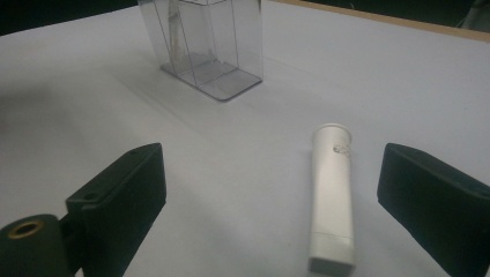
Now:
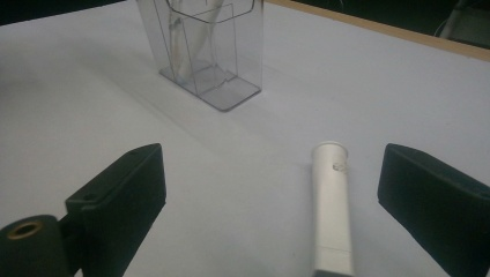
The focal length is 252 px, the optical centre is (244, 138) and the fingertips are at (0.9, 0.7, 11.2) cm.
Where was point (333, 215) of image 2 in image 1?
[332, 199]
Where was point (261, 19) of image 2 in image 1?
[259, 7]
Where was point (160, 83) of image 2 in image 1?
[160, 78]
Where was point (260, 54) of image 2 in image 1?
[260, 46]
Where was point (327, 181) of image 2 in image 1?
[326, 164]
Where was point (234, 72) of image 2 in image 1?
[234, 64]
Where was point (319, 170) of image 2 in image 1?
[319, 153]
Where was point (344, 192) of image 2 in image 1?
[346, 175]
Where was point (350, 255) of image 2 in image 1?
[350, 242]
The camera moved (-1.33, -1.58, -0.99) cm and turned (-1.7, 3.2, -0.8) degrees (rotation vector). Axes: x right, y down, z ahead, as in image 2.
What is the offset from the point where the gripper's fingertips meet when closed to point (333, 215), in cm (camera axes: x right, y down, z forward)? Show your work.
Same point in image 1: (332, 199)
Lens distortion: small
With the camera's turn undone = (332, 199) rotated by (1.7, -3.2, 0.8) degrees = (315, 191)
Shift in y = 191 - 215 = -24 px
Pixels from centre = 191 - 138 = 53 px
Depth = (focal length * move down - pixels from centre * move ahead) / shift = (252 * (-1.58) - 53 * (-0.99)) / (-24) = (-398.16 - (-52.47)) / (-24) = -345.69 / (-24) = 14.4 cm
Right of the camera = (x - centre x) * depth / focal length = (333 - 244) * 14.4 / 252 = 5.1 cm
Down from the camera = (y - centre y) * depth / focal length = (215 - 138) * 14.4 / 252 = 4.4 cm
Offset = (right, down, depth) - fingertips = (5.1, 4.4, 14.4) - (0.9, 0.7, 11.2) = (4.2, 3.7, 3.2) cm
Between the fingers? no
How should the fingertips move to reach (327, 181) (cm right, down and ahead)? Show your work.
Same point in image 1: (326, 164)
Lens distortion: small
With the camera's turn undone = (326, 164) rotated by (1.7, -3.2, 0.8) degrees = (310, 157)
Shift in y = 157 - 181 = -24 px
Pixels from centre = 157 - 138 = 19 px
Depth = (focal length * move down - pixels from centre * move ahead) / shift = (252 * (-1.58) - 19 * (-0.99)) / (-24) = (-398.16 - (-18.81)) / (-24) = -379.35 / (-24) = 15.8 cm
Right of the camera = (x - centre x) * depth / focal length = (327 - 244) * 15.8 / 252 = 5.2 cm
Down from the camera = (y - centre y) * depth / focal length = (181 - 138) * 15.8 / 252 = 2.7 cm
Offset = (right, down, depth) - fingertips = (5.2, 2.7, 15.8) - (0.9, 0.7, 11.2) = (4.3, 2.0, 4.6) cm
Between the fingers? no
